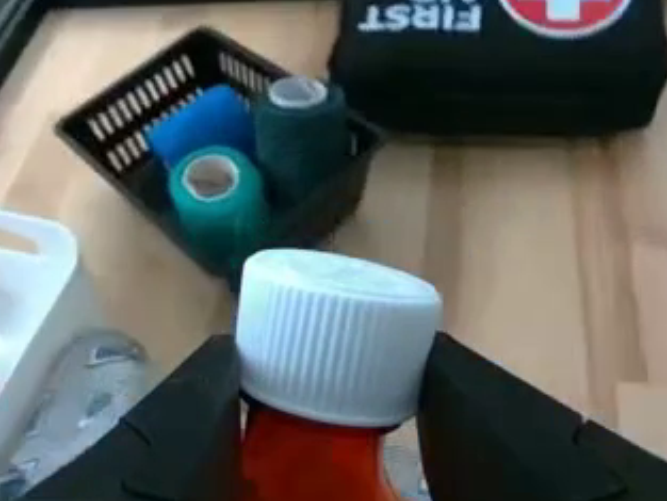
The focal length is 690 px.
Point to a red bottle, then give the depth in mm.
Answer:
(318, 491), 92 mm

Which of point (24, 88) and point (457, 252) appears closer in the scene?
point (457, 252)

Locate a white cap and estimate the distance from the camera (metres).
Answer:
(333, 333), 0.088 metres

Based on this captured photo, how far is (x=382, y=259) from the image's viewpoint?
0.360 m

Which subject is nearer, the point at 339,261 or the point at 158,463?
the point at 158,463

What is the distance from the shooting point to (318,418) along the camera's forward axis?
0.293 feet

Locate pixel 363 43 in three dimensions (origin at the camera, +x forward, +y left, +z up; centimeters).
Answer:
(37.4, -1.5, 11.2)

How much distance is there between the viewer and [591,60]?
0.353 m

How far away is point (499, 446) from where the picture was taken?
0.248ft

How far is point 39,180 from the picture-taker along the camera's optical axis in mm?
424

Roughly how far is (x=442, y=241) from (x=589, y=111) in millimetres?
104

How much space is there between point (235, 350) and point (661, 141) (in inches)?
13.84

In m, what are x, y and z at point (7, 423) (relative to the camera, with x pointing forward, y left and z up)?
(0.250, 0.123, -0.065)

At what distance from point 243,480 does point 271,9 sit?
0.455 metres

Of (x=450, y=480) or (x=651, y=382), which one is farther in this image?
(x=651, y=382)

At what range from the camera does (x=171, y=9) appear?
51.0 centimetres

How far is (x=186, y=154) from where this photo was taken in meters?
0.365

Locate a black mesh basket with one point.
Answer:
[199,82]

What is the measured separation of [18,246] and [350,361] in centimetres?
35.1

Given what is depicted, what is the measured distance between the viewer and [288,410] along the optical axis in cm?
9.0
